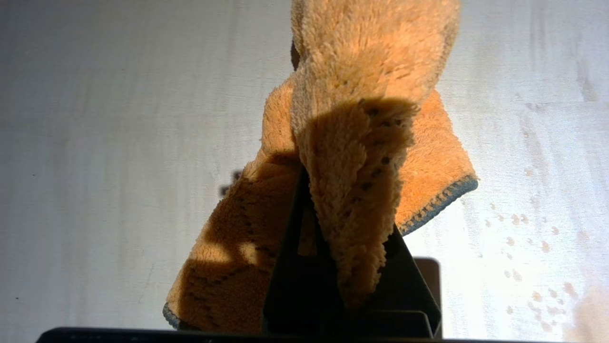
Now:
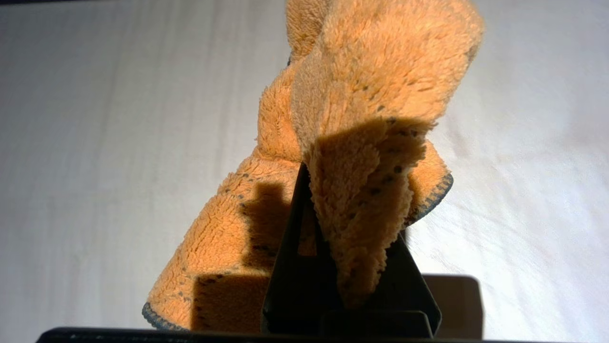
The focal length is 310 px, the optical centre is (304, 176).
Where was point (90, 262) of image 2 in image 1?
[227, 171]
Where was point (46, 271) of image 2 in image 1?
[181, 178]
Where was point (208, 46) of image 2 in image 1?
out of view
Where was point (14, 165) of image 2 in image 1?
[138, 72]
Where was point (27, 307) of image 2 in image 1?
[165, 210]
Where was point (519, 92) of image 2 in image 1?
out of view
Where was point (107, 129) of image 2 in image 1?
[237, 43]
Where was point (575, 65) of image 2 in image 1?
out of view
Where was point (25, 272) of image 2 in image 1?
[160, 178]
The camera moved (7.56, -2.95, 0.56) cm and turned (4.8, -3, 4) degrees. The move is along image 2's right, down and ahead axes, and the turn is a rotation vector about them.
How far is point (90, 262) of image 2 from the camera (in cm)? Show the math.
In image 1: (227, 171)
Lens distortion: small
With the camera's turn undone = (227, 171) rotated by (-4.8, 3, -4) degrees = (245, 202)
Parallax in x = 245 − 90 = 155 px
Pixels from centre = 245 − 304 = -59 px
Depth = (focal length × move right − pixels from centre × move ahead) ÷ parallax = (310 × 7.56 − (-59) × 0.56) ÷ 155 = (2343.6 − (-33.04)) ÷ 155 = 2376.64 ÷ 155 = 15.3 cm
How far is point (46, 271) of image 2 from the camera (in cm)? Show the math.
In image 1: (181, 178)
Lens distortion: small
With the camera's turn undone = (181, 178) rotated by (-4.8, 3, -4) degrees = (200, 212)
Parallax in x = 200 − 46 = 154 px
Pixels from centre = 200 − 304 = -104 px
Depth = (focal length × move right − pixels from centre × move ahead) ÷ parallax = (310 × 7.56 − (-104) × 0.56) ÷ 154 = (2343.6 − (-58.24)) ÷ 154 = 2401.84 ÷ 154 = 15.6 cm
